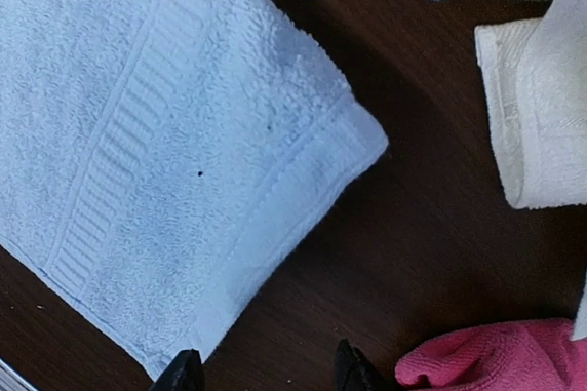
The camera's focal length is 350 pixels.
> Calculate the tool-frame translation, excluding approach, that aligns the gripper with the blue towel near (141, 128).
left 1.7in / up 2.3in
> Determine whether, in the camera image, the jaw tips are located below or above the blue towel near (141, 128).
below
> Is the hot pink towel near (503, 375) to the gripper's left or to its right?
right
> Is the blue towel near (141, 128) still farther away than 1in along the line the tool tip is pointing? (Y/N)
Y
